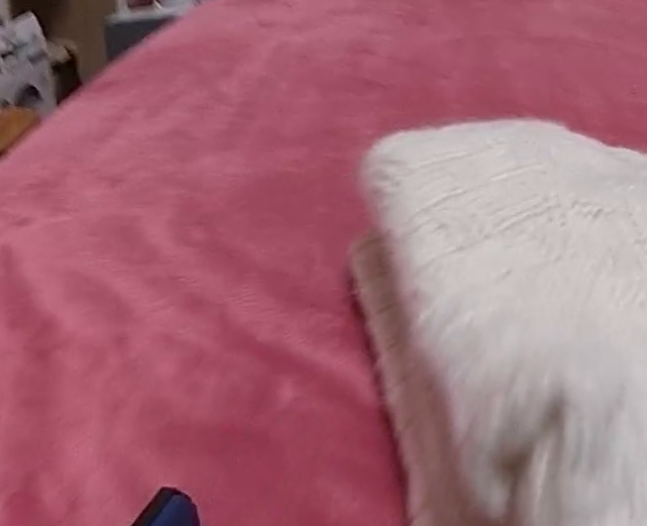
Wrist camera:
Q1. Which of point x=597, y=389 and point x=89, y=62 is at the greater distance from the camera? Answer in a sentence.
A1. Point x=89, y=62 lies farther out.

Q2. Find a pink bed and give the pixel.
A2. x=129, y=293

